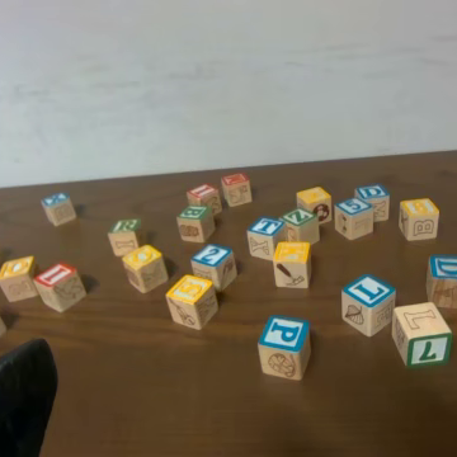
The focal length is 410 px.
will need to grip the yellow-faced cube seen at (191, 296), how wide is it To grasp the yellow-faced cube seen at (191, 296), the gripper must open about 43 mm.
The yellow block seen at (292, 251) is how far from the camera? The distance from the camera to the yellow block seen at (292, 251) is 369 mm.
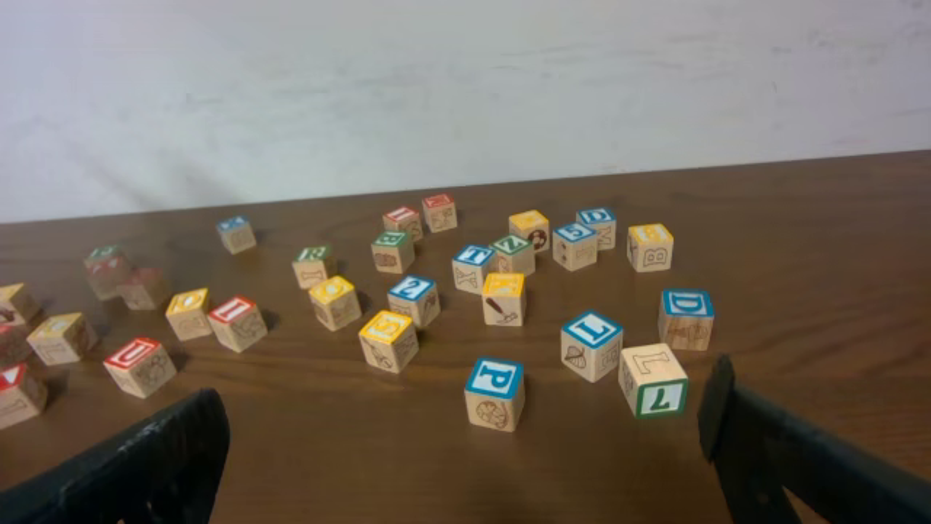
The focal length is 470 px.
The yellow block seen at (338, 286) is how far from the camera? The distance from the camera to the yellow block seen at (338, 286) is 396 mm.
